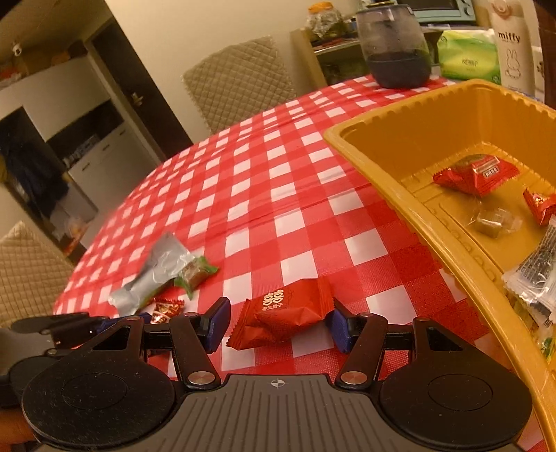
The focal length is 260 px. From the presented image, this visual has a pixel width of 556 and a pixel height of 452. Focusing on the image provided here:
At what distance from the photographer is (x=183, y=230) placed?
0.32 m

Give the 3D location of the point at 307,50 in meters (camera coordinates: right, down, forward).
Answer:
(0.114, -0.721, 0.794)

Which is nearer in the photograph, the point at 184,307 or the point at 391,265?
the point at 391,265

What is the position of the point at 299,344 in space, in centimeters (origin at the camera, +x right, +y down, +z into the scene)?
(1.4, 6.8, 15.9)

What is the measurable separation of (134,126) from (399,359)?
3295 millimetres

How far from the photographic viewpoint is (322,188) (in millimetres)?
256

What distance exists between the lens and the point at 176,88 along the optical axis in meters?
1.12

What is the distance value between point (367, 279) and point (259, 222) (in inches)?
5.05

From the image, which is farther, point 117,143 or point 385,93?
point 117,143

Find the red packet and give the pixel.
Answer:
(283, 318)

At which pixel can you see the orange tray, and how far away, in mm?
(400,195), 121 mm

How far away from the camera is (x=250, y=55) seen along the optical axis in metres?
0.88

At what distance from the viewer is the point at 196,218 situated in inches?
12.65

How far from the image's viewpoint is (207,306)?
0.21 m

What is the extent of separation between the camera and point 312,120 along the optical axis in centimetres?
38.5

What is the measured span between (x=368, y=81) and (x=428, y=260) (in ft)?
1.50

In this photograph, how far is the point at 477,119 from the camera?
192 mm

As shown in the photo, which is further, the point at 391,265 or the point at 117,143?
the point at 117,143

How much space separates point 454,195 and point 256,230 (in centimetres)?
18.7
